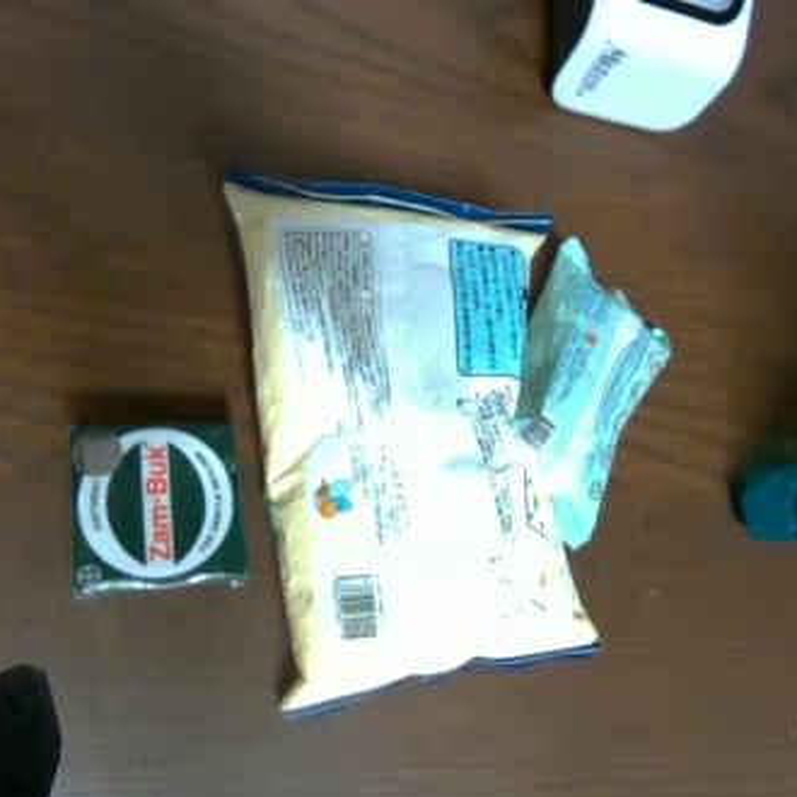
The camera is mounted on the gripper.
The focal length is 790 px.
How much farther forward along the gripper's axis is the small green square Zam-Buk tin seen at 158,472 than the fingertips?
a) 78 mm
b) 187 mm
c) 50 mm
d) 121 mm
b
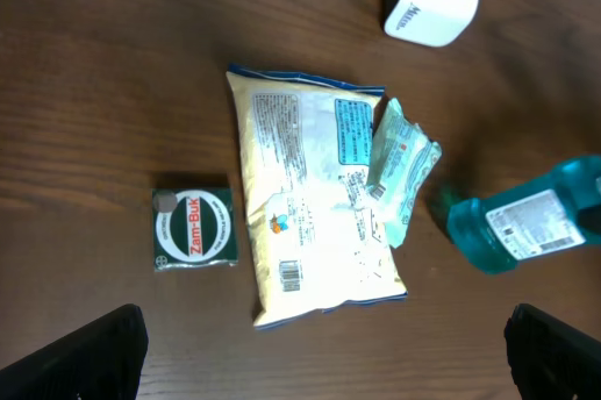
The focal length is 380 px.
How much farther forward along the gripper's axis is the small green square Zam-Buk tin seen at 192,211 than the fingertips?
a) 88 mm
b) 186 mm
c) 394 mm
b
